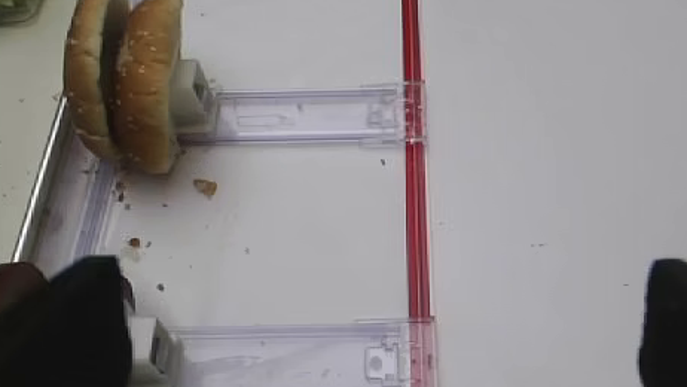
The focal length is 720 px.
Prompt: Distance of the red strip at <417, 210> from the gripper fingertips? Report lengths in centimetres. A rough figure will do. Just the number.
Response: 25

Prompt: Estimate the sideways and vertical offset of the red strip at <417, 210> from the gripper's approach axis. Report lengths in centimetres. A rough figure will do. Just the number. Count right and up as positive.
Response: (2, -11)

